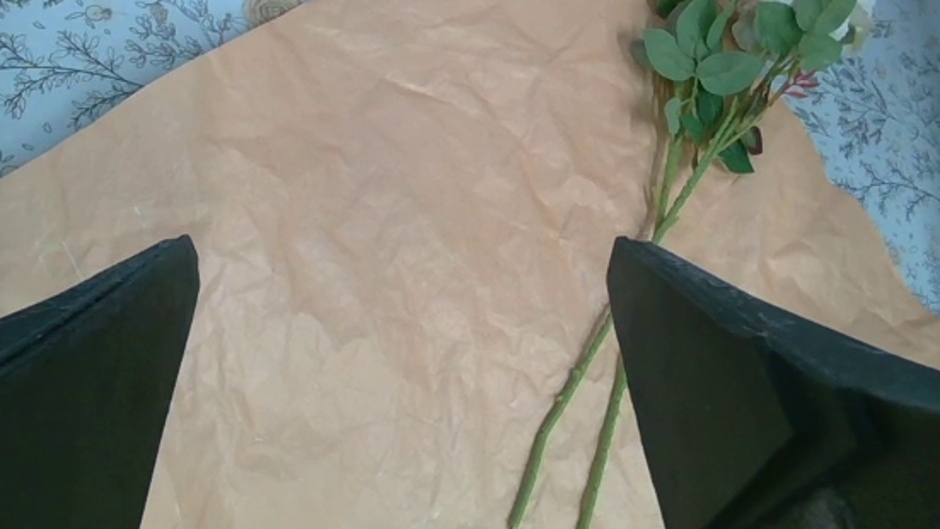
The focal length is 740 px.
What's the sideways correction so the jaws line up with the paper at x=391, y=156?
Looks like 1.0 centimetres left.

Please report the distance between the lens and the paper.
I'd say 41.7 centimetres.

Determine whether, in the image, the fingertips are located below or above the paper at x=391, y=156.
The fingertips appear below the paper at x=391, y=156 in the image.

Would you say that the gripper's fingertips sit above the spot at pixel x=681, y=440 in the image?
Yes.

